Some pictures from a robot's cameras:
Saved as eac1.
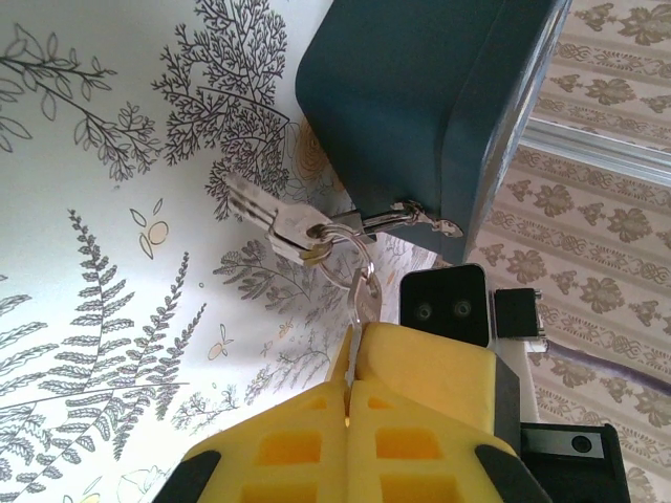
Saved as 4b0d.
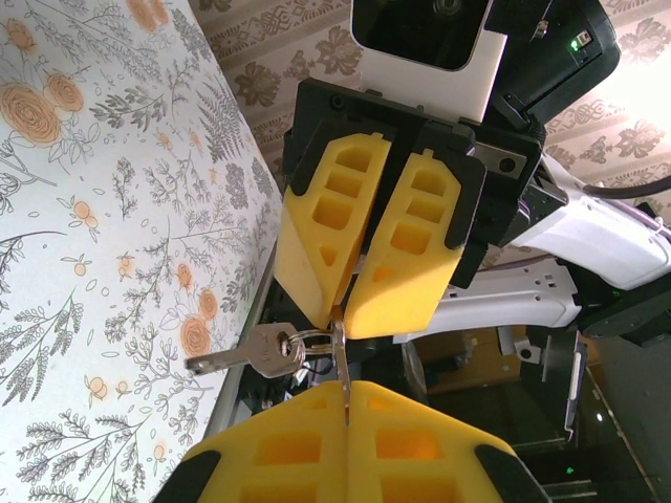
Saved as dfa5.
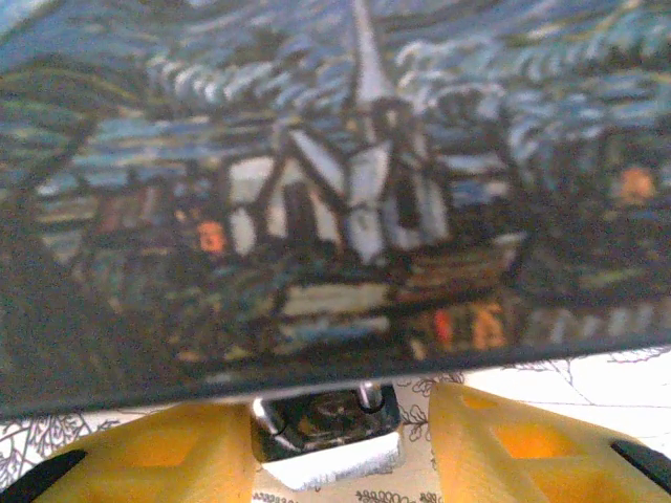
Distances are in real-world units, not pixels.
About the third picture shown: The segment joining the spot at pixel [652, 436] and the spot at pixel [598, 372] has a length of 2.0 cm.
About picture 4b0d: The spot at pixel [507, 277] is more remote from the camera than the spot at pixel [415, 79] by 28.5 cm.
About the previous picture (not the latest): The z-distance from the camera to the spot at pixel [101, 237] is 28.3 cm.
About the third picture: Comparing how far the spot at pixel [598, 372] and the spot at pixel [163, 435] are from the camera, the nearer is the spot at pixel [163, 435].
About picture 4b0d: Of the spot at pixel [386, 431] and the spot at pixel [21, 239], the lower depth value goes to the spot at pixel [386, 431].
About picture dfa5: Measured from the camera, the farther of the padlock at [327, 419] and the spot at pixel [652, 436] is the spot at pixel [652, 436].
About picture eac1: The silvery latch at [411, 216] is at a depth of 20.8 cm.
